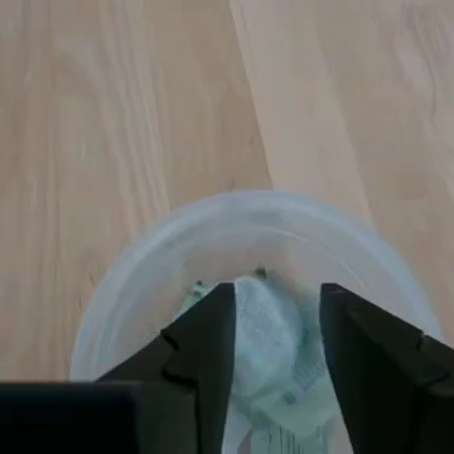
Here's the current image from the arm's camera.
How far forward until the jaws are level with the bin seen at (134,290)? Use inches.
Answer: 1.5
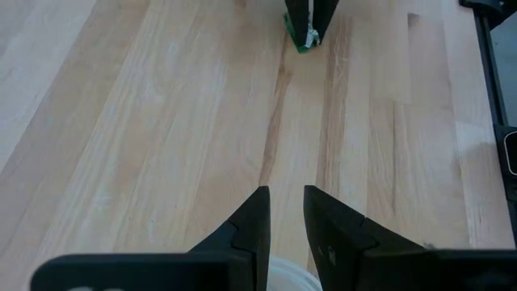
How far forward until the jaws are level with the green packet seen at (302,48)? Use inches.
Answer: 7.3
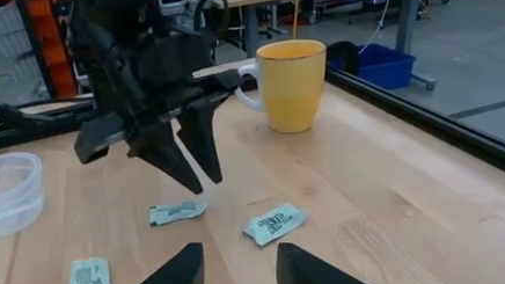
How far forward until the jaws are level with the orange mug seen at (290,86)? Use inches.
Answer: 14.5
